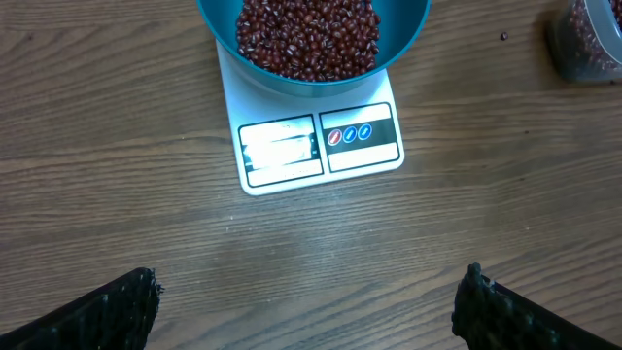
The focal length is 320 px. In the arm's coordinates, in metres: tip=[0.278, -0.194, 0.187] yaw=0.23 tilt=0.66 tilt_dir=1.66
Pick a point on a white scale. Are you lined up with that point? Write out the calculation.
White scale: at (312, 141)
Spot straight below the gripper: (286, 254)
Offset right in the image ≈ 0.019 m
Offset up in the image ≈ 0.100 m
Image right, in the arm's axes = (cos(yaw), sin(yaw)) = (cos(0.23), sin(0.23)) = (0.974, 0.228)
Image up, in the arm's axes = (-sin(yaw), cos(yaw)) = (-0.228, 0.974)
Move = offset right × image right + offset up × image up = 0.019 × (0.974, 0.228) + 0.100 × (-0.228, 0.974) = (-0.004, 0.102) m
Goal = tip + move = (0.278, -0.194) + (-0.004, 0.102) = (0.274, -0.092) m
Length of the move = √((-0.004)² + 0.102²) = 0.102 m
Lined up (within 0.02 m)? 0.102 ≥ 0.02, so no
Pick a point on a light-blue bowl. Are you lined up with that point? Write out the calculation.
Light-blue bowl: at (402, 14)
Spot straight below the gripper: (286, 254)
Offset right in the image ≈ 0.087 m
Offset up in the image ≈ 0.194 m
Image right, in the arm's axes = (cos(yaw), sin(yaw)) = (cos(0.23), sin(0.23)) = (0.974, 0.228)
Image up, in the arm's axes = (-sin(yaw), cos(yaw)) = (-0.228, 0.974)
Move = offset right × image right + offset up × image up = 0.087 × (0.974, 0.228) + 0.194 × (-0.228, 0.974) = (0.041, 0.209) m
Goal = tip + move = (0.278, -0.194) + (0.041, 0.209) = (0.319, 0.015) m
Length of the move = √(0.041² + 0.209²) = 0.213 m
Lined up (within 0.02 m)? 0.213 ≥ 0.02, so no
